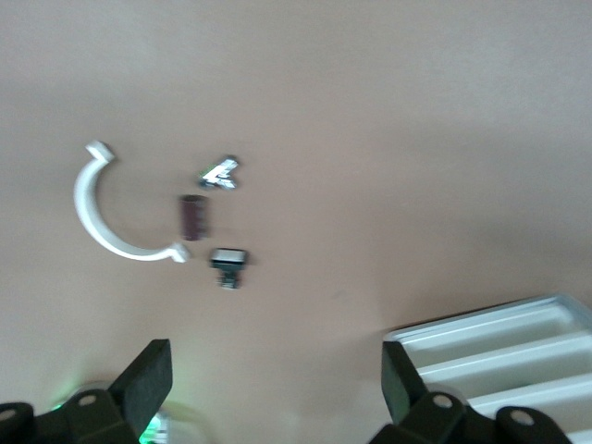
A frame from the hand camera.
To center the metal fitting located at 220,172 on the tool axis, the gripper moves 9.6 cm to the left and 10.6 cm up.
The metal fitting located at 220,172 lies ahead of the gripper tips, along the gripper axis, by 32.9 cm.
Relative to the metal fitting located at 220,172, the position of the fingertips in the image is lower.
